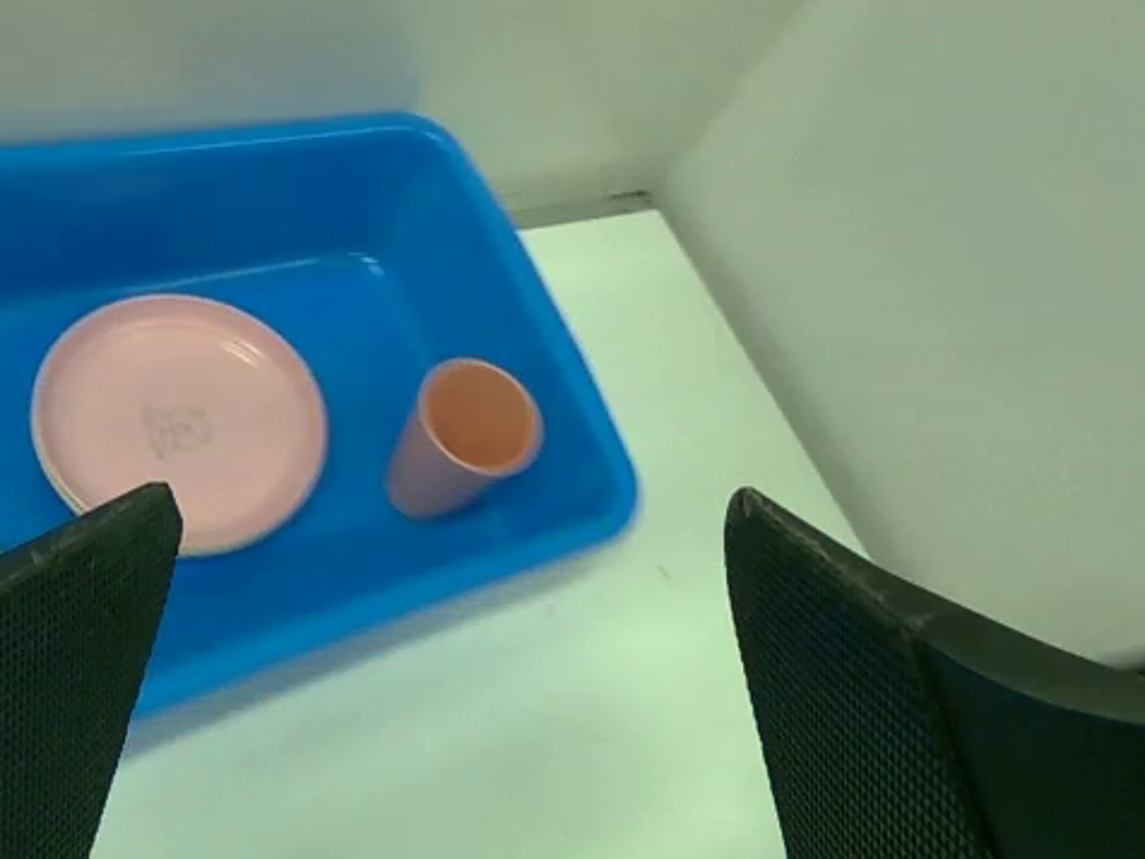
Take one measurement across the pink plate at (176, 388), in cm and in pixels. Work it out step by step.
True size ≈ 20.5 cm
Edges: (42, 364), (319, 475)
Size in the image = √((319 - 42)² + (475 - 364)²) = 298 px
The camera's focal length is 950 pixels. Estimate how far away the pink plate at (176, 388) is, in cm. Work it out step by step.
Distance from the camera = focal length × true size / size in the image = 950 × 20.5 / 298 = 65.4 cm
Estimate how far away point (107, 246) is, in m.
0.690
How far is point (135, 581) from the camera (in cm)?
13.0
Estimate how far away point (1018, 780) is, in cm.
6.6
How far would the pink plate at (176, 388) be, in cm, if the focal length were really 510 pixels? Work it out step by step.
Distance from the camera = focal length × true size / size in the image = 510 × 20.5 / 298 = 35.1 cm
